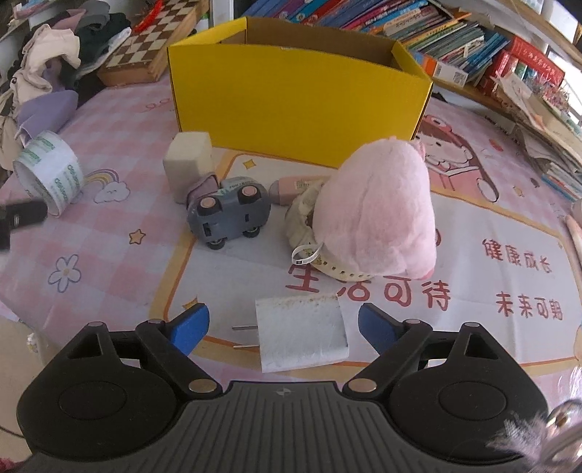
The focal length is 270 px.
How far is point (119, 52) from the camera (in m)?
0.377
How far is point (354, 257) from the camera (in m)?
0.148
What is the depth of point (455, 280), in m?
0.199
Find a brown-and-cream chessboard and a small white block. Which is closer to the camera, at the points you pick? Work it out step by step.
Brown-and-cream chessboard: at (140, 59), depth ≈ 36.4 cm
Small white block: at (302, 330), depth ≈ 14.6 cm
Depths: 14.6 < 36.4
Closer to the camera: small white block
